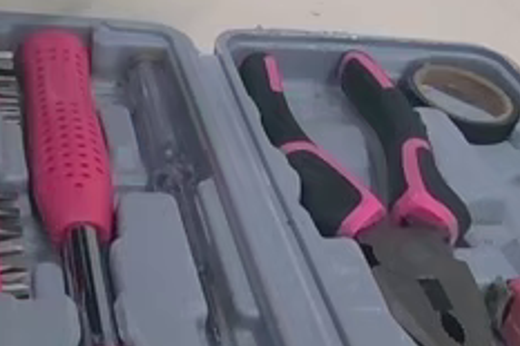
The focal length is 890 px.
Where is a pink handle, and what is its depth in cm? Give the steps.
Location: (72, 181)
Edges: (27, 141), (100, 133)
Size in the image = √((100 − 27)² + (141 − 133)²) = 73 px
True size ≈ 2.0 cm
Distance = focal length × true size / size in the image = 890 × 2.0 / 73 = 24.4 cm
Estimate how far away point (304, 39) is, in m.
0.319
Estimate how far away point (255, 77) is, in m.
0.300
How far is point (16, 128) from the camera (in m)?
0.249
